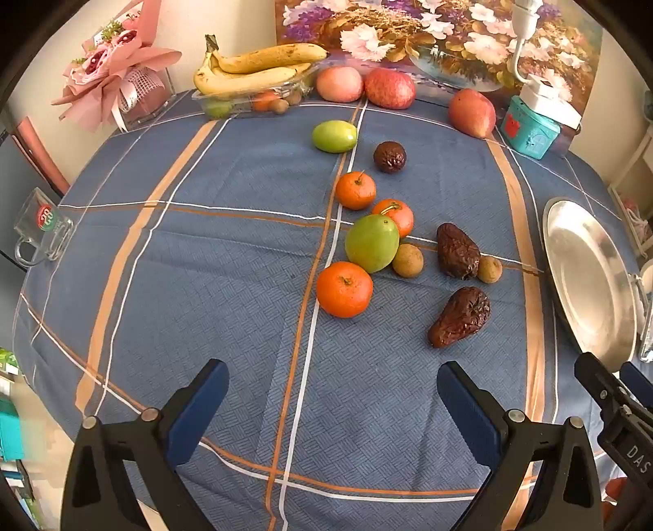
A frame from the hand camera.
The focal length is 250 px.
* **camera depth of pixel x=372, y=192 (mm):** 203
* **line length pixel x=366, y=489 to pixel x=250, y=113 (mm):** 449
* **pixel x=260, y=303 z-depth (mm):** 185
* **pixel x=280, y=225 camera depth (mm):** 213
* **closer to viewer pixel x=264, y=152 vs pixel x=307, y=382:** pixel x=307, y=382
